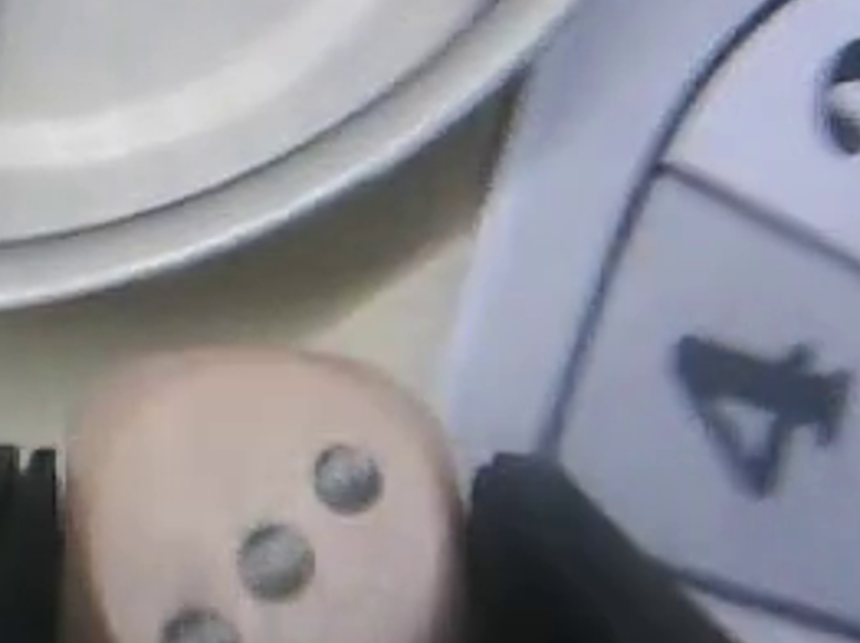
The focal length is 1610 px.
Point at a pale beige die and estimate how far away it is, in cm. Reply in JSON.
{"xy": [264, 588], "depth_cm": 10.7}
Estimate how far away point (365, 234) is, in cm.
21.7
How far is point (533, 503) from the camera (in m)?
0.107
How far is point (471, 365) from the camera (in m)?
0.209
